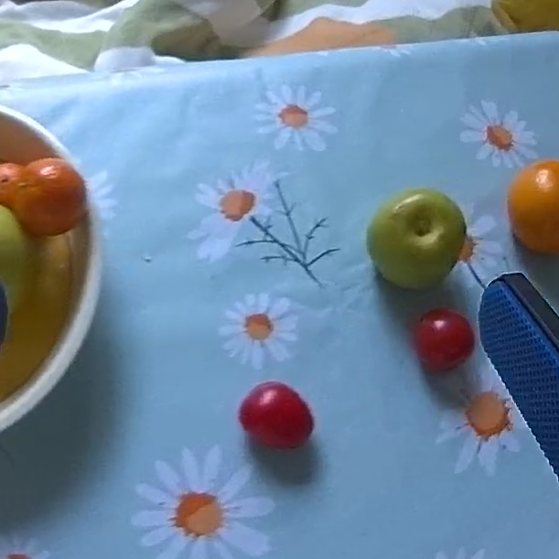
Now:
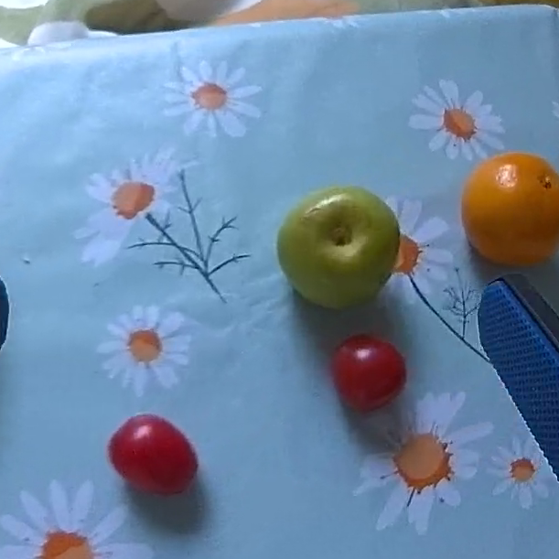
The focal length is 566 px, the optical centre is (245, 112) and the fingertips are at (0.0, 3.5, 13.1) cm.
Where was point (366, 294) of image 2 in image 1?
[439, 277]
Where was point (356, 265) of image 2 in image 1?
[435, 251]
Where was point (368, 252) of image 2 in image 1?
[444, 240]
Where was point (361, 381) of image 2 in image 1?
[439, 347]
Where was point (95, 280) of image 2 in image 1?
[212, 273]
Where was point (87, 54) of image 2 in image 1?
[179, 79]
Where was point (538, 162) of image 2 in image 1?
out of view
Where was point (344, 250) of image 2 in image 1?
[425, 239]
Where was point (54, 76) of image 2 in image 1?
[154, 99]
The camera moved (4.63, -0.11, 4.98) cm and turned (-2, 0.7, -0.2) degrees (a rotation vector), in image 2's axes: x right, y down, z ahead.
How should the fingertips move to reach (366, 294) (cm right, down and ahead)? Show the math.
Same point in image 1: (439, 277)
Lens distortion: too large to triangulate
Depth ≈ 22.1 cm
Right of the camera ≈ 5.0 cm
Down from the camera ≈ 7.5 cm
From the fingertips = (right, down, depth) − fingertips = (5.0, 7.5, 22.1) − (0.0, 3.5, 13.1) = (5.0, 4.0, 9.0) cm
If I closed now, would that point be between the fingertips? no
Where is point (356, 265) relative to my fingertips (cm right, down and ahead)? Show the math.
Same point in image 1: (435, 251)
Lens distortion: too large to triangulate
Depth ≈ 21.4 cm
Right of the camera ≈ 4.4 cm
Down from the camera ≈ 6.0 cm
From the fingertips = (right, down, depth) − fingertips = (4.4, 6.0, 21.4) − (0.0, 3.5, 13.1) = (4.4, 2.5, 8.3) cm
If I closed now, would that point be between the fingertips? no
